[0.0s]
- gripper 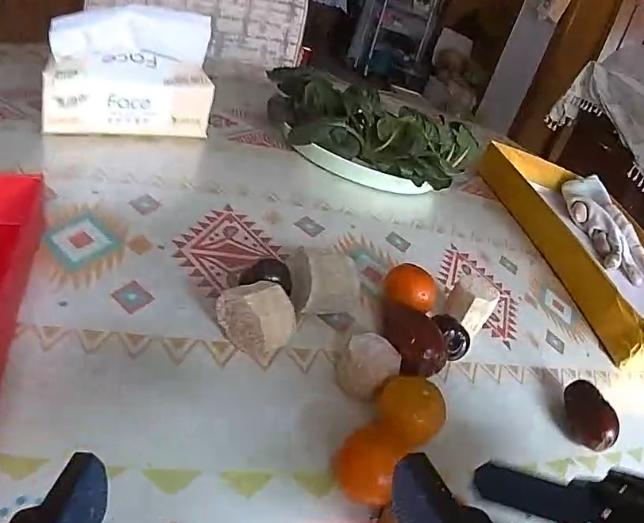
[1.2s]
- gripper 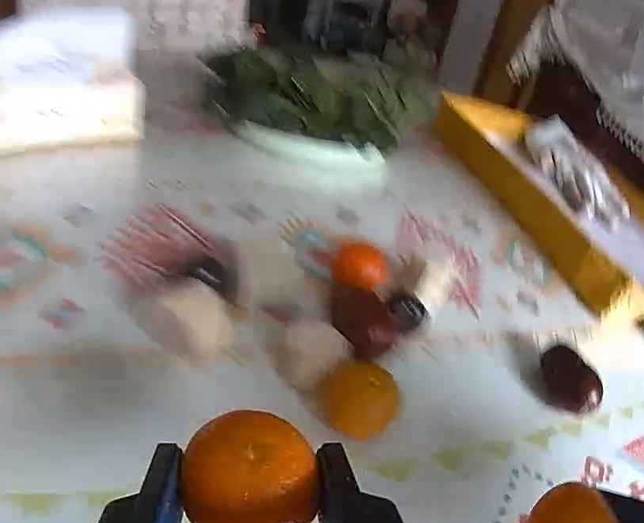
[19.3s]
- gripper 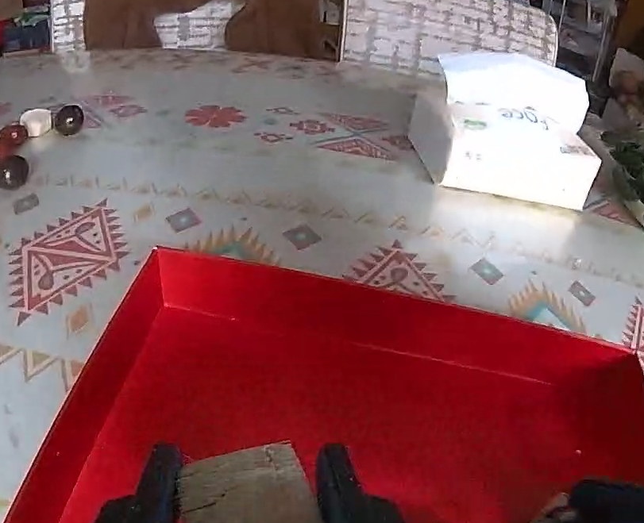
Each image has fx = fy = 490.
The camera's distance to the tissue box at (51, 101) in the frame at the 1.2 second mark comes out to 31.4 cm.
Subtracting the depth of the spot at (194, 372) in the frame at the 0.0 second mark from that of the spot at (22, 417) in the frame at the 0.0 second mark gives -5.0 cm.
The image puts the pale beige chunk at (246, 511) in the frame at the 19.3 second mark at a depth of 9.5 cm.
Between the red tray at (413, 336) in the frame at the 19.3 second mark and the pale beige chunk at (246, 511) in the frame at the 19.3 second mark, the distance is 13.1 cm.
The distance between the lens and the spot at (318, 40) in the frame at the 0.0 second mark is 326.1 cm.
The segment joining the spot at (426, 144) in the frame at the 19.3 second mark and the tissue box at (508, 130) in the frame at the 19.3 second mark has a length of 6.9 cm.
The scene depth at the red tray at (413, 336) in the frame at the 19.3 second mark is 21.1 cm.
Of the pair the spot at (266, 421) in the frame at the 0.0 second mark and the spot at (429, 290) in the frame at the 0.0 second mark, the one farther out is the spot at (429, 290) in the frame at the 0.0 second mark.
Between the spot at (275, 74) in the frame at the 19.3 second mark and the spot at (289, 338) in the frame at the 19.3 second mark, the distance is 39.6 cm.
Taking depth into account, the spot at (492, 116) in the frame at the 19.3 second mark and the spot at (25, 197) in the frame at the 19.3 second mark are 33.3 cm apart.
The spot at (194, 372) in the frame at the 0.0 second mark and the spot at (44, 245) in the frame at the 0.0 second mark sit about 12.2 cm from each other.
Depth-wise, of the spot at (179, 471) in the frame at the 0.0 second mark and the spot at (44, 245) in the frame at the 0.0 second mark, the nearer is the spot at (179, 471) in the frame at the 0.0 second mark.
